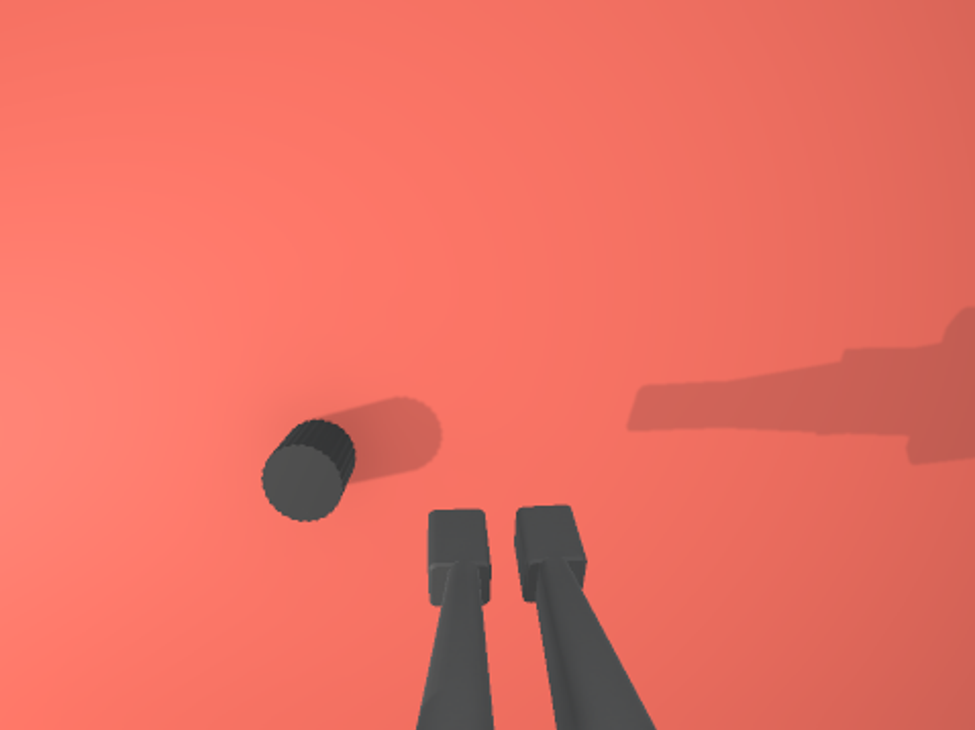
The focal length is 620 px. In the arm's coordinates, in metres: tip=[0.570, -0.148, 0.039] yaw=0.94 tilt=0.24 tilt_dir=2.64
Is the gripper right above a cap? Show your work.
Cap: pixel (309, 470)
Where the gripper would land: (488, 454)
Error right in the picture ≈ -0.038 m
Error up in the picture ≈ 0.003 m
Picture right, in the arm's axes = (cos(yaw), sin(yaw)) = (cos(0.94), sin(0.94)) = (0.590, 0.808)
Picture up, in the arm's axes = (-sin(yaw), cos(yaw)) = (-0.808, 0.590)
Move = error right × picture right + error up × picture up = -0.038 × (0.590, 0.808) + 0.003 × (-0.808, 0.590) = (-0.025, -0.029) m
New position = tip + move = (0.570, -0.148) + (-0.025, -0.029) = (0.545, -0.177) m
Length of the move = √((-0.025)² + (-0.029)²) = 0.038 m
Lined up (within 0.02 m)? 0.038 ≥ 0.02, so no
